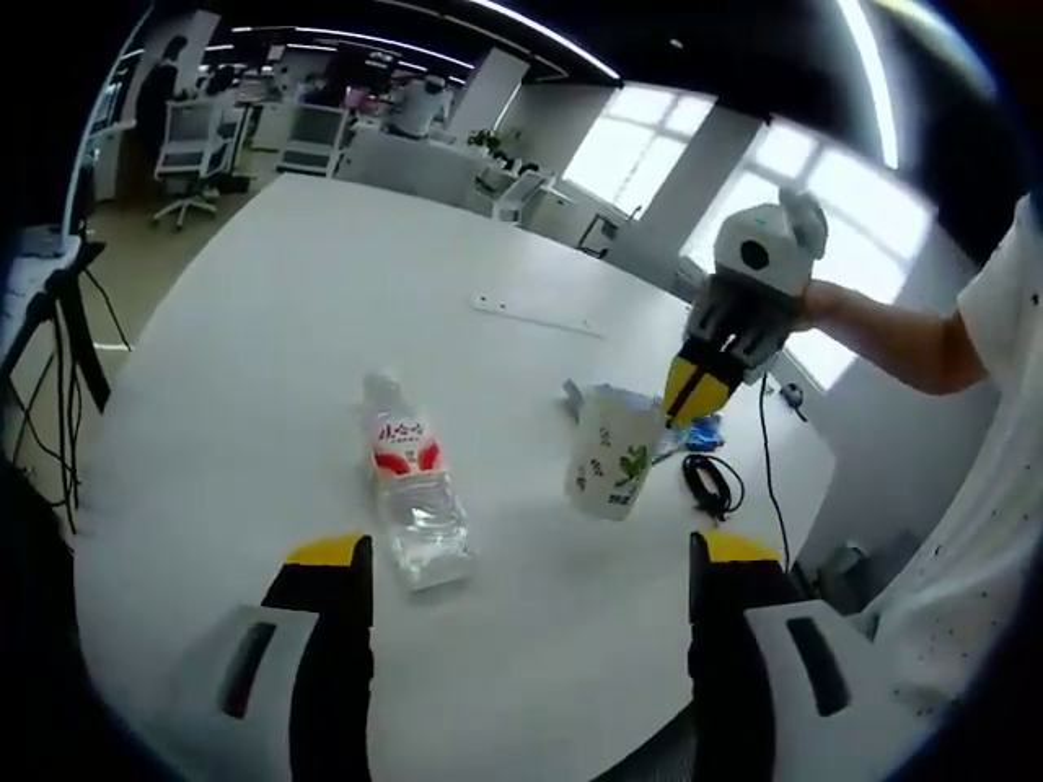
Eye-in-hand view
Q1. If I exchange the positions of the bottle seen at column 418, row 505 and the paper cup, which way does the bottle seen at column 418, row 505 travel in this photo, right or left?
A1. right

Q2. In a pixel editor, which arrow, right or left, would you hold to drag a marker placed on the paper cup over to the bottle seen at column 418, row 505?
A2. left

